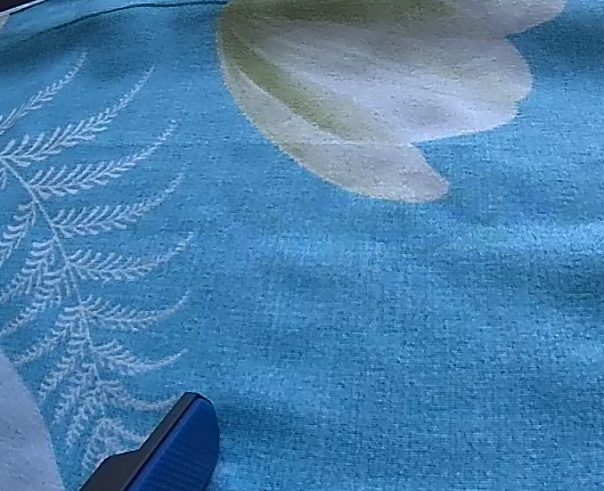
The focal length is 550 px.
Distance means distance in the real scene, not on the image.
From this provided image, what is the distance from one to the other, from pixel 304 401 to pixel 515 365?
1.89 inches

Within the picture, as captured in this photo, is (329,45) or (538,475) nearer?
(538,475)

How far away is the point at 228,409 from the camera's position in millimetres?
123

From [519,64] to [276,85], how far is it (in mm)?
85

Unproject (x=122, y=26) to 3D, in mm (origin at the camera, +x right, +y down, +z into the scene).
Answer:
(-89, -100, 234)

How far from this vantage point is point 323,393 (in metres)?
0.120

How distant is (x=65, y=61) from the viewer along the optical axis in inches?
9.27

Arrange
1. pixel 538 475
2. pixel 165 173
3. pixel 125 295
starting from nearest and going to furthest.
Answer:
pixel 538 475 → pixel 125 295 → pixel 165 173

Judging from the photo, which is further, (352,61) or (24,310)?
(352,61)

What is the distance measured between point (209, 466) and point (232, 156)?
0.096 meters

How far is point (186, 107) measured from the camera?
194 millimetres

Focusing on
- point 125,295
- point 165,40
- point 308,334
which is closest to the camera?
point 308,334

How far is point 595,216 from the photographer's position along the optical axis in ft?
0.421

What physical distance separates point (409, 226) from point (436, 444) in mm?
58

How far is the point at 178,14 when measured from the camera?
227mm

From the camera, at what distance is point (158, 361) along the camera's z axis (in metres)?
0.135

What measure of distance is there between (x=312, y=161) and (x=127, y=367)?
79 millimetres

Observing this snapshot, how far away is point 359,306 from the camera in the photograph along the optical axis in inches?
5.14

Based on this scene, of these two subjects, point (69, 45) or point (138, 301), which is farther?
point (69, 45)

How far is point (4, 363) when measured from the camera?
0.146m

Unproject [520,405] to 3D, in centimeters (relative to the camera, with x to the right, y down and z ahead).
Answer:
(4.6, 3.5, 10.7)

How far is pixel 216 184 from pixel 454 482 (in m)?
0.110

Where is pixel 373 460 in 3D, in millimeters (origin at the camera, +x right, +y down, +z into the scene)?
(13, 45, 108)
